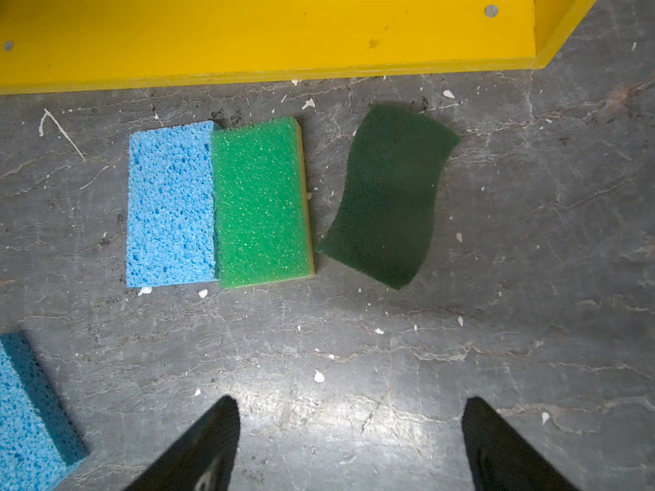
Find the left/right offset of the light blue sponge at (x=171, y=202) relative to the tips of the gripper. 14.0cm left
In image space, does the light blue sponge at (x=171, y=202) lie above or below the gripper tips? above
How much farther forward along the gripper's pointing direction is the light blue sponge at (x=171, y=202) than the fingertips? around 15.4cm
